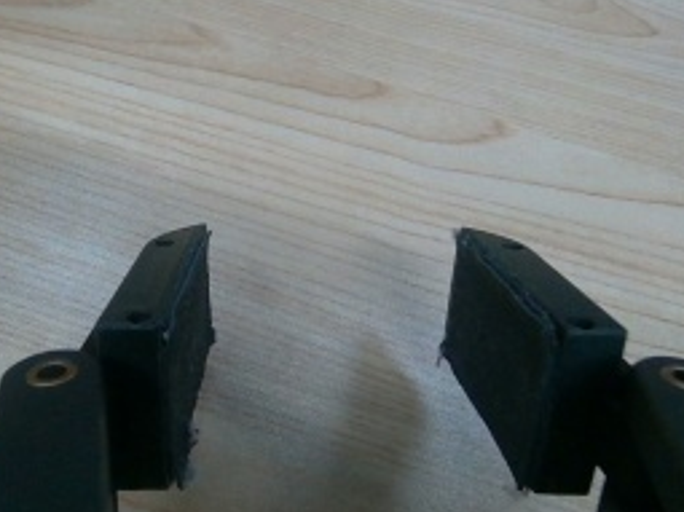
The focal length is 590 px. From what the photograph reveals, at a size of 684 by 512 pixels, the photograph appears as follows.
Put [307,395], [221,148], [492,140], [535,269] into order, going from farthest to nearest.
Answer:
[492,140] > [221,148] > [307,395] > [535,269]

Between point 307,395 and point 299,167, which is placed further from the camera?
point 299,167

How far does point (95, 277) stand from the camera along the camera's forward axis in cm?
11.3

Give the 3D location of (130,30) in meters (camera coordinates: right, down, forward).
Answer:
(-0.056, -0.060, 0.147)

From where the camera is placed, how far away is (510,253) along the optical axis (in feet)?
0.295

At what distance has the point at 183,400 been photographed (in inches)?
3.00

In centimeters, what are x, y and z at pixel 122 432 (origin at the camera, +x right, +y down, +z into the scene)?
(-2.7, 2.2, 6.9)

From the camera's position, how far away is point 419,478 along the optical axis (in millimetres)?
110

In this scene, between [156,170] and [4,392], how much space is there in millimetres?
79

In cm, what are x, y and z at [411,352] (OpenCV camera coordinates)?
(1.4, 2.0, 12.2)

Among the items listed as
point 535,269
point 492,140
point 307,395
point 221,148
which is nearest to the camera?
point 535,269

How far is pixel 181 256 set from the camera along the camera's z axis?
0.271ft

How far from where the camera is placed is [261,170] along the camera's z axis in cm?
13.6

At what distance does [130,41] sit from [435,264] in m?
0.096

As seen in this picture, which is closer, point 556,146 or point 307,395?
point 307,395

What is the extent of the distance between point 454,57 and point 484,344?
0.350ft

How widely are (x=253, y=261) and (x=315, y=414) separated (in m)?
0.034

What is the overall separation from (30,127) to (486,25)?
0.132m

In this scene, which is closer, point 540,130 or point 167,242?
point 167,242

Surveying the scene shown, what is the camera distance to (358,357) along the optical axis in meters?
0.119

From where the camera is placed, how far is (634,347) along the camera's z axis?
136 mm

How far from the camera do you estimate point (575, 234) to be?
0.485 feet

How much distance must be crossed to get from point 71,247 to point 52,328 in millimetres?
18
